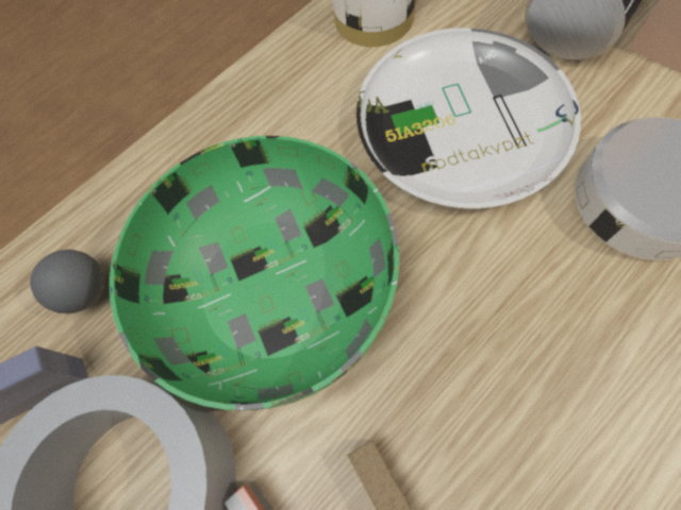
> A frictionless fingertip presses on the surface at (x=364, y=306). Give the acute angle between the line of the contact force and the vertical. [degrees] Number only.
43
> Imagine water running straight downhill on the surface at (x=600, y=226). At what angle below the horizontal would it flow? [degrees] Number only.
90
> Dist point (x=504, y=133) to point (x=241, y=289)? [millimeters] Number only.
208
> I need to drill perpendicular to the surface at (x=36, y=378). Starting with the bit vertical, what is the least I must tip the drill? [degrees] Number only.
89
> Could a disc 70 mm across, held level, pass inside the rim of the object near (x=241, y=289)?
Yes
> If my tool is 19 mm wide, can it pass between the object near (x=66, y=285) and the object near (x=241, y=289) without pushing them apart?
Yes
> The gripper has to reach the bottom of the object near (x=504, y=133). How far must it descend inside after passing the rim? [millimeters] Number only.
14
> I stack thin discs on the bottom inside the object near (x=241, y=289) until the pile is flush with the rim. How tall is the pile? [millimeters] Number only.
51
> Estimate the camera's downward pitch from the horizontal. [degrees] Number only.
68
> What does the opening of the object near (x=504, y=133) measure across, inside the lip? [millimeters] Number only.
142
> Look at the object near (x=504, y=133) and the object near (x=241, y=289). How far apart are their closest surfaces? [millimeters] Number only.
31
